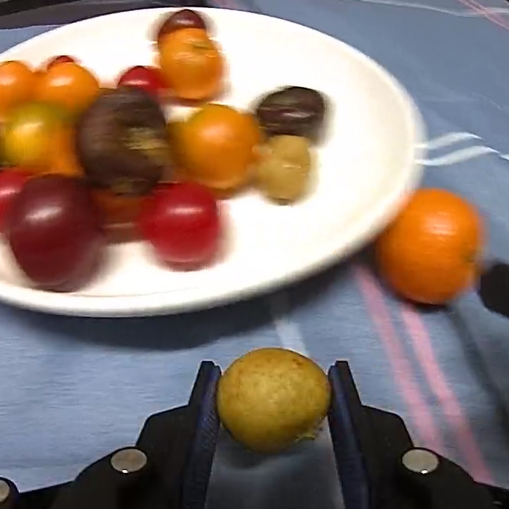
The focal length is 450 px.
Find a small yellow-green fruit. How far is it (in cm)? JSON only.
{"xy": [272, 396], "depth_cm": 10.6}
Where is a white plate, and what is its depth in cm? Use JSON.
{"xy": [366, 167], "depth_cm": 20.6}
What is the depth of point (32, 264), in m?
0.134
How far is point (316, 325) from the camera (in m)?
0.168
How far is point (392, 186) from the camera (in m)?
0.172
